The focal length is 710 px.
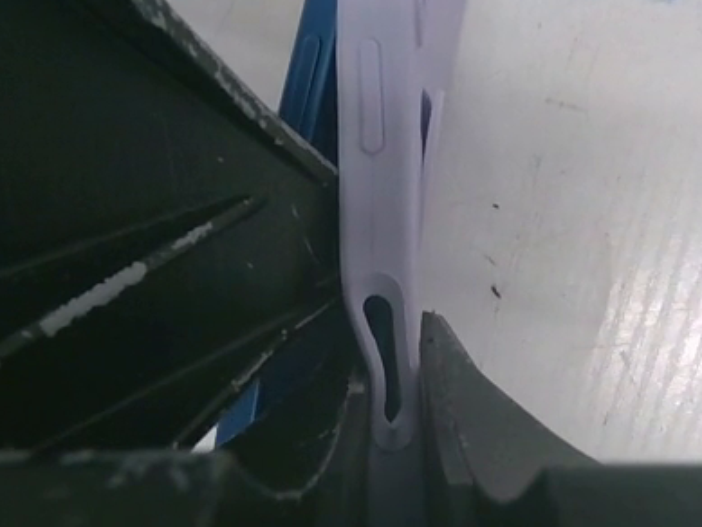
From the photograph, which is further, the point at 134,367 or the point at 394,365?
the point at 394,365

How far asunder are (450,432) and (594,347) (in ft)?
0.323

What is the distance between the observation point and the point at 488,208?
179 millimetres

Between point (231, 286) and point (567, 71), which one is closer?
point (231, 286)

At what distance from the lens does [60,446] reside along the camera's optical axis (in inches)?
3.09

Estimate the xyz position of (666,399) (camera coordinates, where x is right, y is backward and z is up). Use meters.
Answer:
(0.078, -0.168, -0.034)

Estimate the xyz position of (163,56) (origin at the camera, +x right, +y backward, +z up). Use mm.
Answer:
(-22, -83, 24)

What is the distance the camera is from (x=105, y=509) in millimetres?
34

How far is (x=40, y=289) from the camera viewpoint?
74 mm

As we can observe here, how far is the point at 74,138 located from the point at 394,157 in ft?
0.163

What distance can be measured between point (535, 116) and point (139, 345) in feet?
0.406

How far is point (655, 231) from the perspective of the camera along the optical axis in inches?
6.62

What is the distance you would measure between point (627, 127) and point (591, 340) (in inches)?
2.12

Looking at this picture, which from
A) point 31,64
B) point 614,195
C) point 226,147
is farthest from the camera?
point 614,195

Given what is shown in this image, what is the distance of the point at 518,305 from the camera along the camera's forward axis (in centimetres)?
17.7

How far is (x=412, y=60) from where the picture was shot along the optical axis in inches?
4.31

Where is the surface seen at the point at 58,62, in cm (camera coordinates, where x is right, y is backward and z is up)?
(-3.0, -7.3, 2.0)

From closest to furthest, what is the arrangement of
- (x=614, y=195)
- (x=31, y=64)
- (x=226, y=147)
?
1. (x=31, y=64)
2. (x=226, y=147)
3. (x=614, y=195)

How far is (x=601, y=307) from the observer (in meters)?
0.172

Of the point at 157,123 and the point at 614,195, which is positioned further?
the point at 614,195

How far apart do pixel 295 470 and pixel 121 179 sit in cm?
3.8

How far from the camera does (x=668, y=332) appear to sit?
168 millimetres

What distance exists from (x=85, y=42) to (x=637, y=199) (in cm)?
13.6
